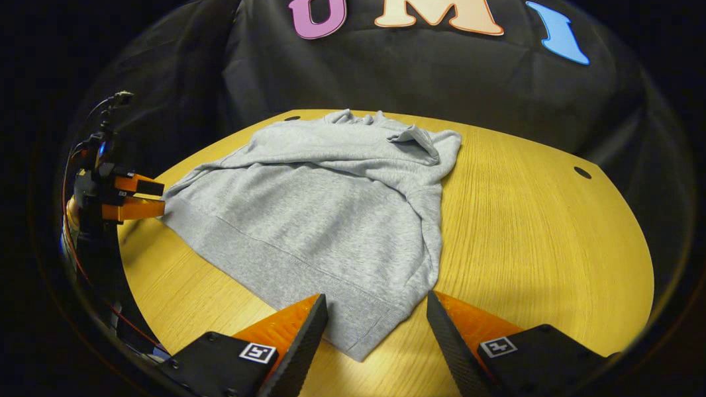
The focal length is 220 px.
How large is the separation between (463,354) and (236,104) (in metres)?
1.212

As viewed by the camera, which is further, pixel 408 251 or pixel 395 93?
pixel 395 93

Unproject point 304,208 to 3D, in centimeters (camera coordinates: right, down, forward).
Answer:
(-5.8, 1.3, 25.3)

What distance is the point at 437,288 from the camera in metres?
0.153

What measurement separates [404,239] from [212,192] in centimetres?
30.8

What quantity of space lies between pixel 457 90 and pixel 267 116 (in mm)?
844

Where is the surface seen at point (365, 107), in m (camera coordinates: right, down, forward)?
(0.036, -0.366, 0.690)

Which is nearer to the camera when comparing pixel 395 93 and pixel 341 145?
pixel 341 145

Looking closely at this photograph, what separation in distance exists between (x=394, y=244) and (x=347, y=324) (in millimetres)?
96

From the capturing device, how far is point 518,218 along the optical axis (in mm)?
205

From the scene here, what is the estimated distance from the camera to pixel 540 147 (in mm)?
411

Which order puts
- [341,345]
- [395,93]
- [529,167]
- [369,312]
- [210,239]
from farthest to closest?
[395,93] → [529,167] → [210,239] → [369,312] → [341,345]

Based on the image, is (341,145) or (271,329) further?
(341,145)

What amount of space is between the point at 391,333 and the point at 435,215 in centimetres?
14.6

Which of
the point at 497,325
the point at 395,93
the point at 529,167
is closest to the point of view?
the point at 497,325

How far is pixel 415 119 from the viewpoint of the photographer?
57.7cm

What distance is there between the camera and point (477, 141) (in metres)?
0.420

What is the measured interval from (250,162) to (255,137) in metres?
0.124

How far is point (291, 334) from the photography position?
0.086 metres

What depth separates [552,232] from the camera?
0.569ft

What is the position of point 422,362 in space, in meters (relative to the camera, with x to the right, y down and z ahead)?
(0.045, 0.132, 0.099)

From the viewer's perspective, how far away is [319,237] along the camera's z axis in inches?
8.27

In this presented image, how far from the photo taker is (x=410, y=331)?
4.93 inches
